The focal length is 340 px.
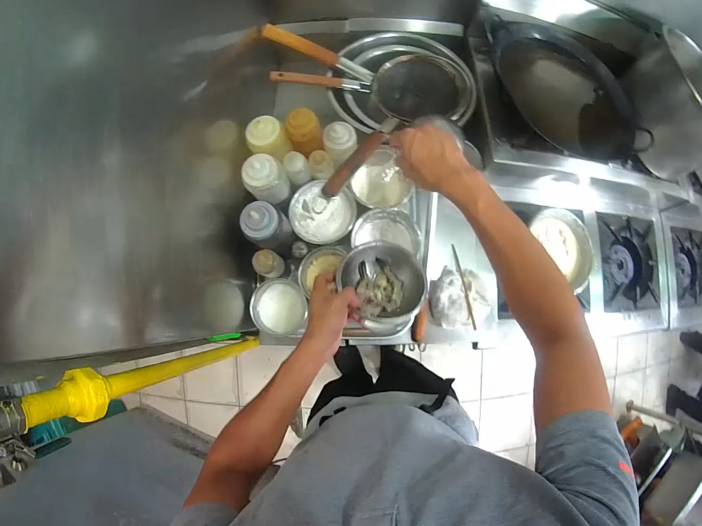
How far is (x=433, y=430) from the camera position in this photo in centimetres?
42.1

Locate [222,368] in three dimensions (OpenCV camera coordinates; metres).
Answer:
(-0.611, 0.493, 1.453)

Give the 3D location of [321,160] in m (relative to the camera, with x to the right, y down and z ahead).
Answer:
(-0.060, -0.207, 0.656)

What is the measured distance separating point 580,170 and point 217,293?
100.3 cm

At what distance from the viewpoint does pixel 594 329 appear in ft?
4.569

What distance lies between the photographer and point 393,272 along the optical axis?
0.613m

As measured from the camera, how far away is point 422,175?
41.5cm

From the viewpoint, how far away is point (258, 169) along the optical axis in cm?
57.0

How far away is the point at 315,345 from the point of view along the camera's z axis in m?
0.475

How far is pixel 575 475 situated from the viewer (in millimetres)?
181

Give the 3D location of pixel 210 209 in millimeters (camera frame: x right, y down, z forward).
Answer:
(-268, -104, 596)

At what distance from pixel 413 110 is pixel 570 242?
51.2 cm

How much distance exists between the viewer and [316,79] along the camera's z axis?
0.676m

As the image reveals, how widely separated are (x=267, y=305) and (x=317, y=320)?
0.909 ft

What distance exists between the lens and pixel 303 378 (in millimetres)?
459

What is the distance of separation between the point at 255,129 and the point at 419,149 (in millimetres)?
326
